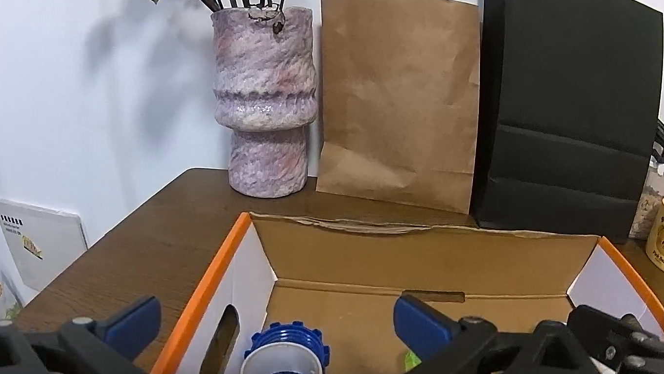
Prompt: Set the gripper width for the mottled ceramic vase: how wide is it in cm? Number only.
Response: 12.4

Prompt: Depth to the mottled ceramic vase, please. (Unit: cm) Number only.
Response: 40.0

